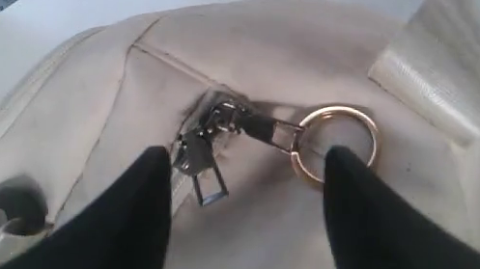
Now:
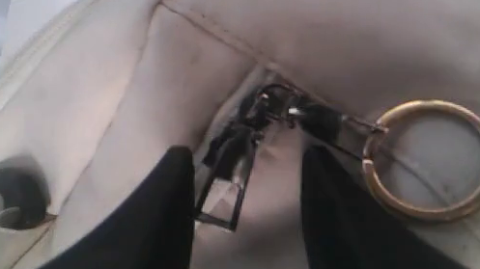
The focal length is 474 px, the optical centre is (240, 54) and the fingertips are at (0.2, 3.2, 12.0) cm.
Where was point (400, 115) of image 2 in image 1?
[315, 119]
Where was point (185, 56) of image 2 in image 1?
[155, 85]
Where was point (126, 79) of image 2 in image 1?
[108, 106]
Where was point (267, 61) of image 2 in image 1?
[217, 85]
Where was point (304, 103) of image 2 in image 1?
[246, 115]
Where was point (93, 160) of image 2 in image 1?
[83, 174]
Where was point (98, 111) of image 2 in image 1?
[86, 133]
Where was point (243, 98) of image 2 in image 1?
[201, 114]
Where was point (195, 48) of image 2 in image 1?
[163, 79]
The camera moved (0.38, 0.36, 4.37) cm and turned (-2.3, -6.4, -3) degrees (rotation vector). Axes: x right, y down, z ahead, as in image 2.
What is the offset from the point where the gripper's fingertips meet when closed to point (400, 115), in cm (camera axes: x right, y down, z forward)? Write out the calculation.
Same point in image 1: (315, 119)
Lens distortion: small
Without the rotation = (315, 119) rotated by (2.3, 6.4, 3) degrees = (367, 106)
Parallax in x = 367 - 400 = -33 px
Pixels from centre = 367 - 240 = 127 px
Depth = (focal length * move right - pixels from centre * move ahead) / parallax = (474 * 0.38 - 127 * 4.37) / (-33) = (180.12 - 554.99) / (-33) = -374.87 / (-33) = 11.4 cm
Right of the camera = (x - centre x) * depth / focal length = (400 - 240) * 11.4 / 474 = 3.8 cm
Down from the camera = (y - centre y) * depth / focal length = (115 - 54) * 11.4 / 474 = 1.5 cm
From the fingertips = (right, down, depth) - fingertips = (3.8, 1.5, 11.4) - (0.2, 3.2, 12.0) = (3.6, -1.7, -0.6) cm
Between the fingers? no
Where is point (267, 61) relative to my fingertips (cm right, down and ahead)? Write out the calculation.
Same point in image 1: (217, 85)
Lens distortion: small
Without the rotation = (217, 85) rotated by (2.3, 6.4, 3) degrees = (269, 66)
Parallax in y = 66 - 61 = 5 px, too small to triangulate
Estimated depth ~ 12.1 cm
Right of the camera = (x - centre x) * depth / focal length = (267 - 240) * 12.1 / 474 = 0.7 cm
Down from the camera = (y - centre y) * depth / focal length = (61 - 54) * 12.1 / 474 = 0.2 cm
From the fingertips = (right, down, depth) - fingertips = (0.7, 0.2, 12.1) - (0.2, 3.2, 12.0) = (0.5, -3.0, 0.1) cm
Between the fingers? no
